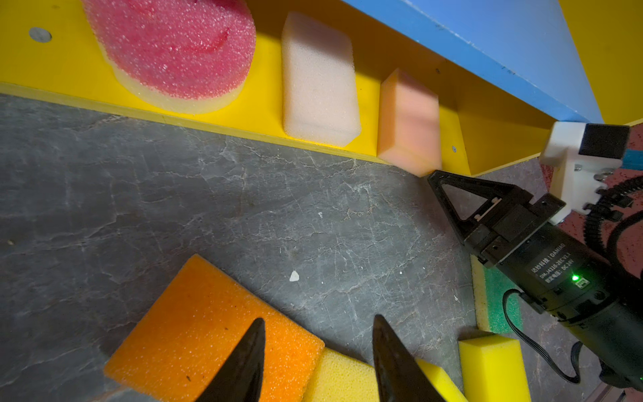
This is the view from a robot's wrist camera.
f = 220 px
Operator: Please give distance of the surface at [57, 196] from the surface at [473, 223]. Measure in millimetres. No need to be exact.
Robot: 317
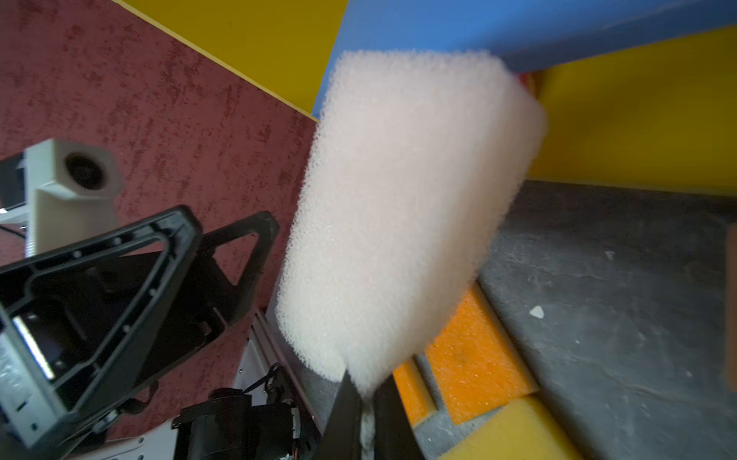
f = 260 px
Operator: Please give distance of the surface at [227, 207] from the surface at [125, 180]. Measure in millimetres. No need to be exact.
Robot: 174
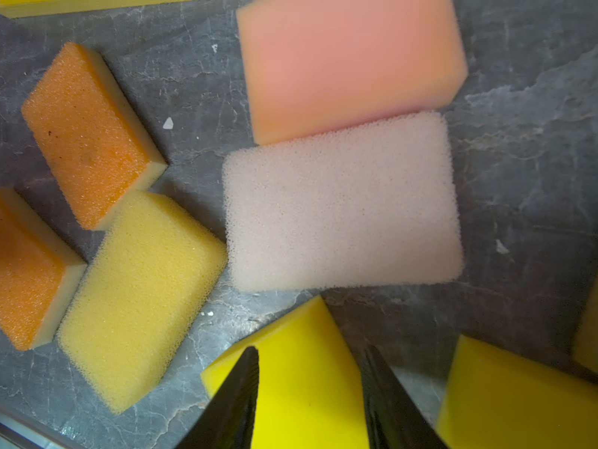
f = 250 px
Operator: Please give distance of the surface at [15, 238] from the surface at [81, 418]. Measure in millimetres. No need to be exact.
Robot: 137
